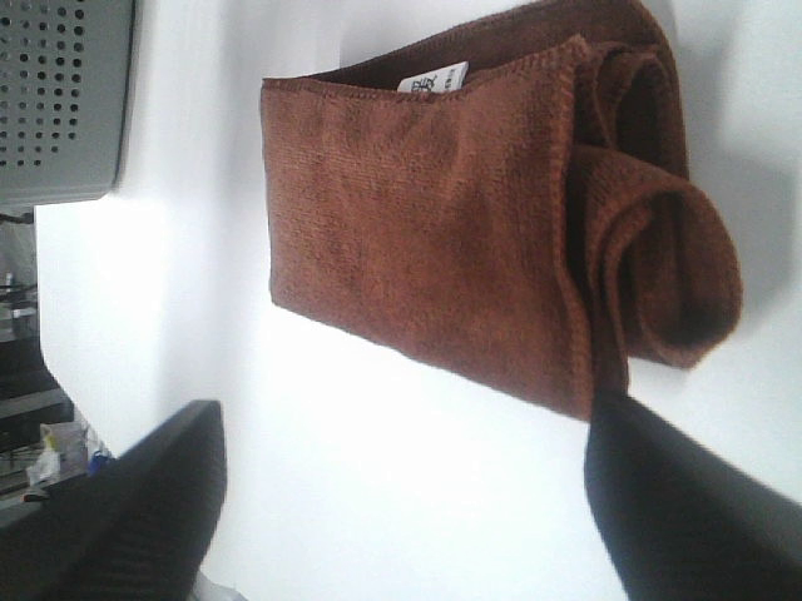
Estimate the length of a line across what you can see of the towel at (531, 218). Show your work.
Actual size ≈ 15.2 cm
Opposite edges: (272, 294), (687, 174)
Size in pixels = sqrt((687 - 272)^2 + (294 - 174)^2) = 432 px
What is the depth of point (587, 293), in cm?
15.5
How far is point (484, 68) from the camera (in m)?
0.216
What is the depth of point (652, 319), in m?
0.160
